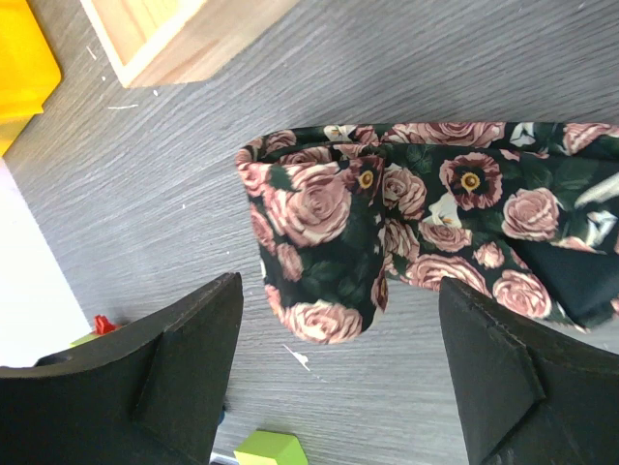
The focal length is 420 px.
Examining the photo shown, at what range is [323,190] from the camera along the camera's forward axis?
13.5 cm

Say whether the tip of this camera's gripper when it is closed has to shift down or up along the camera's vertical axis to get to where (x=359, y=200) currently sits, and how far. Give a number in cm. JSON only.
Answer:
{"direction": "up", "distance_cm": 3.0}

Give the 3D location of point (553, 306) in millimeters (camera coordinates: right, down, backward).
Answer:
(94, 29, -152)

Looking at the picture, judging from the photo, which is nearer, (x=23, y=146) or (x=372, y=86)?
(x=372, y=86)

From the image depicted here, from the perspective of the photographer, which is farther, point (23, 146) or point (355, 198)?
point (23, 146)

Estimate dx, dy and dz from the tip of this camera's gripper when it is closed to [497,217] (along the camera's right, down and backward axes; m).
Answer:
(0.060, -0.024, -0.002)

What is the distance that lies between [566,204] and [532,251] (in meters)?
0.023

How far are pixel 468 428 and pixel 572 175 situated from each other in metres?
0.087

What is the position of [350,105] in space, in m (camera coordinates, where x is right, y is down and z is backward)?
(0.019, -0.056, -0.185)

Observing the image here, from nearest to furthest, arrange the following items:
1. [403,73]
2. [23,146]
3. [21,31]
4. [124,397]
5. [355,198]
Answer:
[124,397], [355,198], [403,73], [21,31], [23,146]

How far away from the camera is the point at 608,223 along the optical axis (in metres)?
0.128

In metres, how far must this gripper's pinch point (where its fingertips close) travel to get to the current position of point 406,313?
0.072

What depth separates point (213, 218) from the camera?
0.276m

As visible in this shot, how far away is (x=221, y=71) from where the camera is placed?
22.6 cm

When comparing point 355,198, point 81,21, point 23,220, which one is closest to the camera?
point 355,198

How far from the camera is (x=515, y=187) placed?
0.144 metres

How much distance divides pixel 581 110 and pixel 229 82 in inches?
6.56

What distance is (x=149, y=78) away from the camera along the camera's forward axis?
198 millimetres

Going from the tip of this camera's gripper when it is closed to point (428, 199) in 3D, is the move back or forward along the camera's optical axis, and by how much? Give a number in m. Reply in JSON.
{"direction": "forward", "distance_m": 0.018}

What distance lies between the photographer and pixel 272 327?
0.280 meters

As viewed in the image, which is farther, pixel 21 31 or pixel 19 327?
pixel 19 327

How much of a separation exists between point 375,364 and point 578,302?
117 millimetres

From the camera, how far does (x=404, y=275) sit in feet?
0.620

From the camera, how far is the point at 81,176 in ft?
1.209

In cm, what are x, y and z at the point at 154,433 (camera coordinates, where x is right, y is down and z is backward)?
(-3.1, 4.0, -8.5)

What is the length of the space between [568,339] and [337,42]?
0.481 ft
